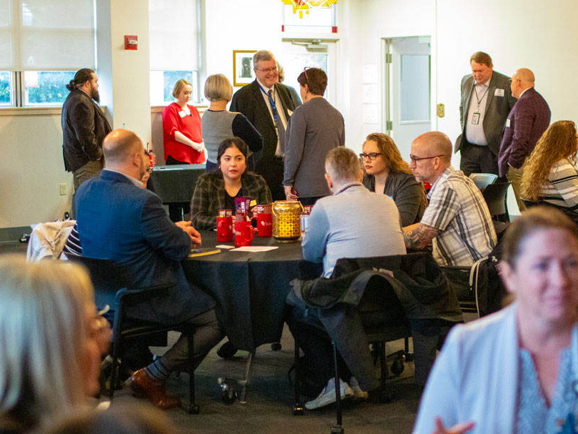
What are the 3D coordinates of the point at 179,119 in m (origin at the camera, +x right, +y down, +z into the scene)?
(-1.24, -1.10, 10.69)

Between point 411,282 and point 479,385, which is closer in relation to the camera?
point 479,385

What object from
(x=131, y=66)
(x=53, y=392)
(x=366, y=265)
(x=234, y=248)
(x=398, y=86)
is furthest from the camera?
(x=398, y=86)

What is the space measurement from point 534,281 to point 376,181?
11.6ft

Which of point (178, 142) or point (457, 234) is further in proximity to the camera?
point (178, 142)

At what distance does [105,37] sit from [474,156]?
427 centimetres

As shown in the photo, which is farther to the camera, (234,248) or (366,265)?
(234,248)

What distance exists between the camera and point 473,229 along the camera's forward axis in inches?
187

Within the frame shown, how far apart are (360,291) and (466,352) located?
7.13 feet

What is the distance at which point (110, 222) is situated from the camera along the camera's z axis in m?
4.45

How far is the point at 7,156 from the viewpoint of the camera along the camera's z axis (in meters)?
10.1

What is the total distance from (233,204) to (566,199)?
2.09m

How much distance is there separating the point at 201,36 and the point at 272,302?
7041 millimetres

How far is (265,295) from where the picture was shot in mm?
4755

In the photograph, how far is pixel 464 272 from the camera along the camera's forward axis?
4721mm

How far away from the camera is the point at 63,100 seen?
1061cm

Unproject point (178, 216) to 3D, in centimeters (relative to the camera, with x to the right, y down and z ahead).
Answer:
(-107, -1, 924)

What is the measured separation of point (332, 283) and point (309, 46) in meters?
8.51

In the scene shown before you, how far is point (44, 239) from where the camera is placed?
479 centimetres

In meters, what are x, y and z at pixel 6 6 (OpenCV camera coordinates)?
(-2.98, -2.22, 10.05)

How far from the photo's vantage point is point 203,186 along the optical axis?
18.2 ft

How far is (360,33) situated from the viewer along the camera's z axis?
12.3m

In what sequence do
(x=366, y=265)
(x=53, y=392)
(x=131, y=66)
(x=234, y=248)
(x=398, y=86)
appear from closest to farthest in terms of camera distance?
(x=53, y=392) → (x=366, y=265) → (x=234, y=248) → (x=131, y=66) → (x=398, y=86)
